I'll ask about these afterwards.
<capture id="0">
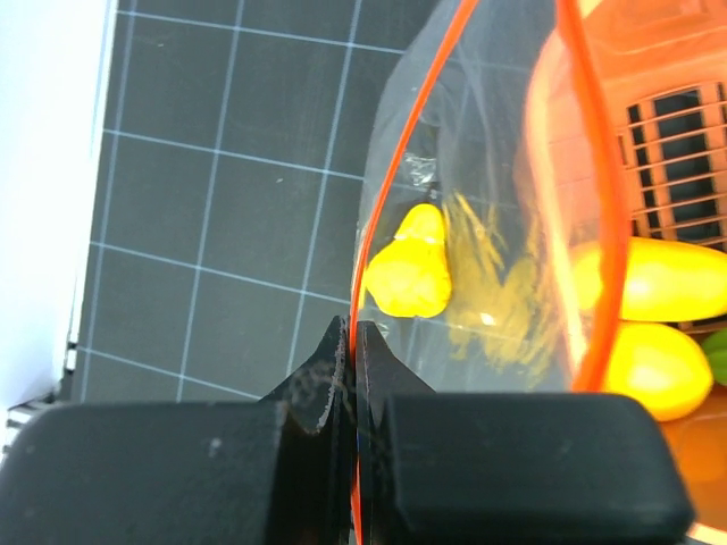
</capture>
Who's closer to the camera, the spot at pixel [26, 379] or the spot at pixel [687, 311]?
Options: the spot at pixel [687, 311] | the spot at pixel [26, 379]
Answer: the spot at pixel [687, 311]
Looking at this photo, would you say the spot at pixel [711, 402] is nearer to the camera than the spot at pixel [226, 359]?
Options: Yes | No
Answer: Yes
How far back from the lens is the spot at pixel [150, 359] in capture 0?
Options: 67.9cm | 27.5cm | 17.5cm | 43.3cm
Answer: 43.3cm
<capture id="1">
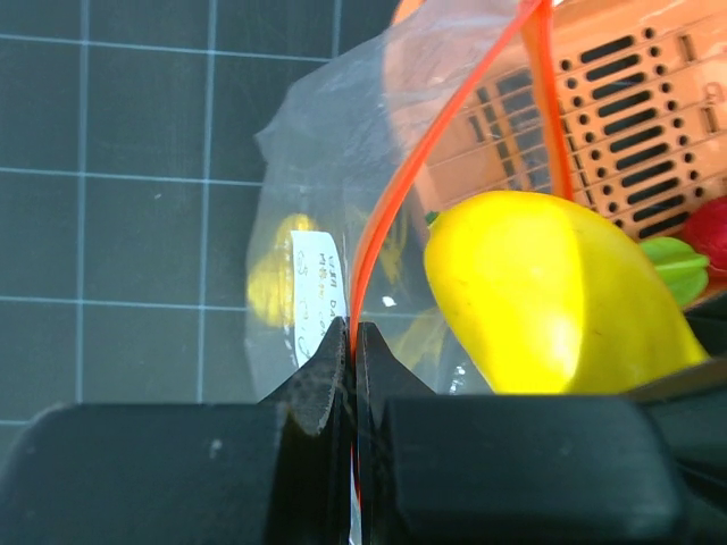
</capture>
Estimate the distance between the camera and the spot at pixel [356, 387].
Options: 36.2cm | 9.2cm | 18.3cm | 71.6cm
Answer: 9.2cm
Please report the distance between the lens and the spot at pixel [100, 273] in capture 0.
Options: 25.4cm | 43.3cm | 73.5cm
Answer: 43.3cm
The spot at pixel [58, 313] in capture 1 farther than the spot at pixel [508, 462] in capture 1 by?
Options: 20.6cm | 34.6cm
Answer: 34.6cm
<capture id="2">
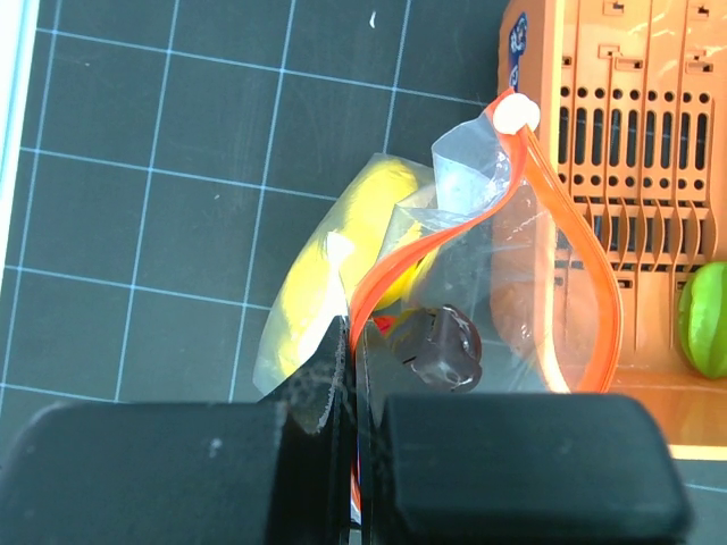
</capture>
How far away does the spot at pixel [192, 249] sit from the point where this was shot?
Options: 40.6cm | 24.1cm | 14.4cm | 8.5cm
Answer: 40.6cm
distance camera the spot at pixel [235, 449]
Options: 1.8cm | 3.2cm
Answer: 3.2cm
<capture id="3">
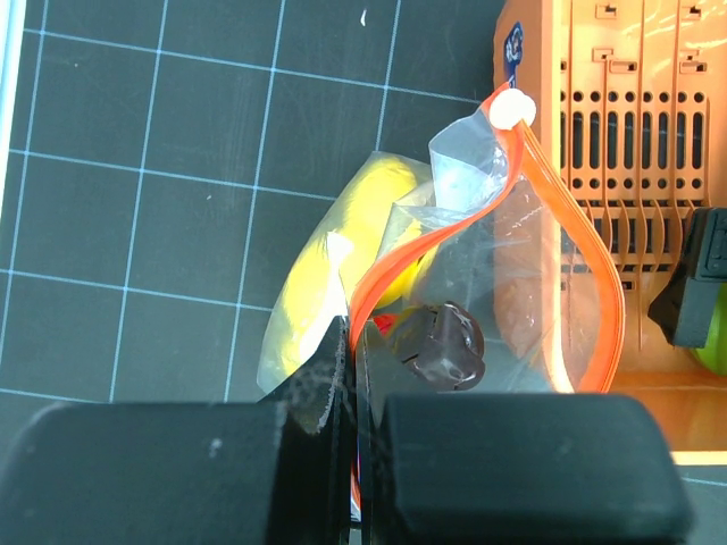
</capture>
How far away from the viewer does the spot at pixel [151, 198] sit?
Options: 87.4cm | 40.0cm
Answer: 40.0cm
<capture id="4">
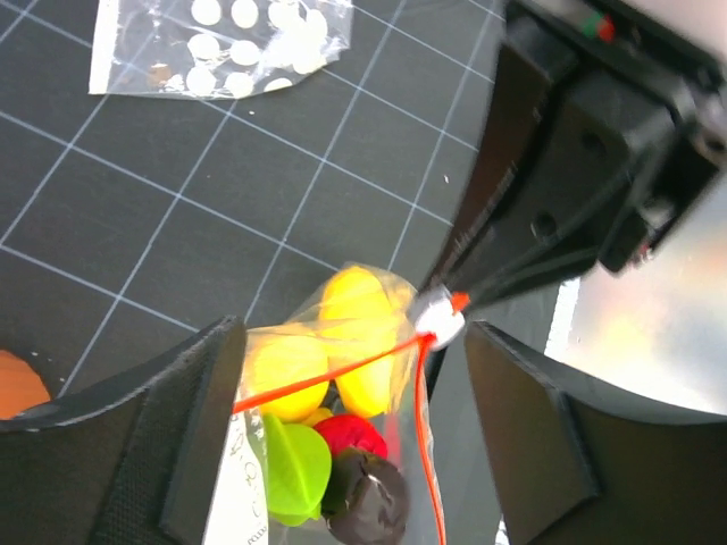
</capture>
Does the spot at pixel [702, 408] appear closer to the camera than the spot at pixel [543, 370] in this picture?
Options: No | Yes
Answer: No
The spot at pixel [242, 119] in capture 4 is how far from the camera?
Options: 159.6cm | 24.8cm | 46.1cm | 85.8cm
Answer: 46.1cm
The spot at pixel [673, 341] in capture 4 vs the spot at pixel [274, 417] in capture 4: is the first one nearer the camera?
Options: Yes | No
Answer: No
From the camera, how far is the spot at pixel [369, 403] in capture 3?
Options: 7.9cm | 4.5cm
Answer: 7.9cm
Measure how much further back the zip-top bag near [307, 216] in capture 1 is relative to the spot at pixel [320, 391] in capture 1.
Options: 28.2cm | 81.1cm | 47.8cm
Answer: 28.2cm
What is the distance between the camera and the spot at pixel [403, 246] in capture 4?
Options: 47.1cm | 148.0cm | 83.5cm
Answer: 47.1cm
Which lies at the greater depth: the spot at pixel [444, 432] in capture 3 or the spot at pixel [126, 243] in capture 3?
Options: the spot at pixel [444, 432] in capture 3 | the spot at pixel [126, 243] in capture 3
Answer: the spot at pixel [126, 243] in capture 3
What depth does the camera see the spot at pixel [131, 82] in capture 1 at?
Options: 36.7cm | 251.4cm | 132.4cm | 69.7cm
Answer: 36.7cm
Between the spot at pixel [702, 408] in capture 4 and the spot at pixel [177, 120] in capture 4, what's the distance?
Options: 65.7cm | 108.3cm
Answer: 65.7cm
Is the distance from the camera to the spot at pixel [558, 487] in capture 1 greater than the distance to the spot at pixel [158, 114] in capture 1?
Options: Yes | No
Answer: No
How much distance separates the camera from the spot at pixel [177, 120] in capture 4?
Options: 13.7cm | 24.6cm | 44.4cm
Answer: 44.4cm
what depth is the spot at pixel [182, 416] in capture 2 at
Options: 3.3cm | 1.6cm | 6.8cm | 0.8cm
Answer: 3.3cm
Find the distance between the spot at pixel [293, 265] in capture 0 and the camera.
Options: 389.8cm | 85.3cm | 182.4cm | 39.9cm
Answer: 39.9cm
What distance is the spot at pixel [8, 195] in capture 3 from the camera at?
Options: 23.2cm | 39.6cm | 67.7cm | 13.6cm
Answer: 39.6cm
